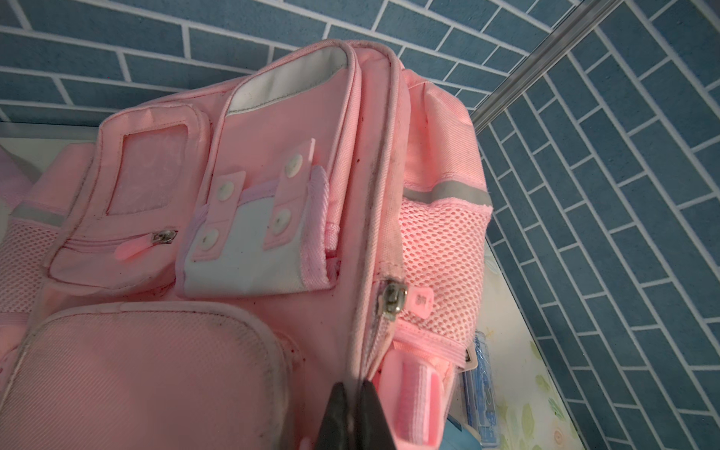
**Question:** I want to know how far the spot at (348, 20) is from the camera. Use cm. Round it. Just the number.
**Answer:** 34

**Question:** Between the spot at (223, 203) and the spot at (153, 132), what's closest to the camera?
**Answer:** spot at (223, 203)

**Question:** how far away is the spot at (639, 151) from the spot at (642, 42)
Use cm. Round it. Just the number.
**Answer:** 15

**Question:** what's the real distance the spot at (590, 229) to the spot at (153, 132)
Use cm. Round it. Just the number.
**Answer:** 68

